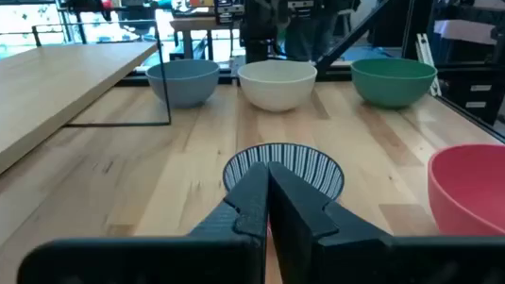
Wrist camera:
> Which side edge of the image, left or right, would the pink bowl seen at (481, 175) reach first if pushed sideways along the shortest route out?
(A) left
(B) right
B
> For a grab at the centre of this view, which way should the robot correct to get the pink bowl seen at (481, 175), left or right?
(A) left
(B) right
B
